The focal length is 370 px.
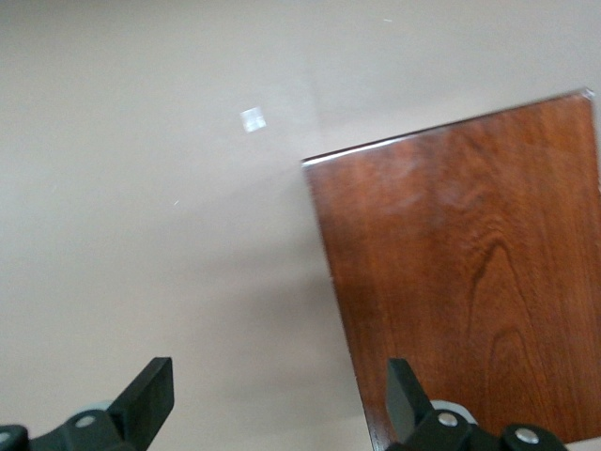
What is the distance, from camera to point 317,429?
603mm

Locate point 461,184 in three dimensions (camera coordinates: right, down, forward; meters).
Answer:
(0.142, -0.040, 0.325)

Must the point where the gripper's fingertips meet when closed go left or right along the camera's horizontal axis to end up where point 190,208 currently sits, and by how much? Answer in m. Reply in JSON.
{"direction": "left", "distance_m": 0.158}

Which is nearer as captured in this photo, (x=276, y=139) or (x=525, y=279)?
(x=525, y=279)

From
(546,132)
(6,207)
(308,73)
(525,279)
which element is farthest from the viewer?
(6,207)

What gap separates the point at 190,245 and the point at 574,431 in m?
0.516

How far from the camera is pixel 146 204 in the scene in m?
0.541

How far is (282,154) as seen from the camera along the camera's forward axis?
0.527m

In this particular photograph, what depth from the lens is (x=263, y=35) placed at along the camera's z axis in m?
0.500

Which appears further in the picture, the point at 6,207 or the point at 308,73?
the point at 6,207

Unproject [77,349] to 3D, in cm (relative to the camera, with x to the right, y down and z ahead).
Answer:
(-36.5, 19.4, 58.3)

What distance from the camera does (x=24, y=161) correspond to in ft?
1.747

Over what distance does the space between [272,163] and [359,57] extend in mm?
190

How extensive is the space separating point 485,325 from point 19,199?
0.649m

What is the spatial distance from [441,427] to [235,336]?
511mm

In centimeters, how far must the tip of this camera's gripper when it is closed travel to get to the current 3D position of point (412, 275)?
20.9

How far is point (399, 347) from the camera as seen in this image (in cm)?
35.2

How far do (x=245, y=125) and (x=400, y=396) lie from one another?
0.462 metres

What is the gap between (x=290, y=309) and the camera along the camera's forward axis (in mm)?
567

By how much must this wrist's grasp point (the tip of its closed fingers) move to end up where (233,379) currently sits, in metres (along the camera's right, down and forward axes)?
(-0.103, 0.180, 0.424)

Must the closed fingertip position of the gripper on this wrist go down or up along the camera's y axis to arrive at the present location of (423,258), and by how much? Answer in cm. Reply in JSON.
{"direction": "up", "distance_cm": 3.5}

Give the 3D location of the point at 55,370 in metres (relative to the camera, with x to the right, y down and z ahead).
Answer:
(-0.405, 0.231, 0.590)

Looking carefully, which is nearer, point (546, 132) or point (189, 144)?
point (546, 132)

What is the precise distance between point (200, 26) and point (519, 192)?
0.452 m

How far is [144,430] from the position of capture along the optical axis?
12.5cm

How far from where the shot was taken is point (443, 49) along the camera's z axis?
1.639 feet

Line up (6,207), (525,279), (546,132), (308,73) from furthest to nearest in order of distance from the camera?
(6,207)
(308,73)
(525,279)
(546,132)
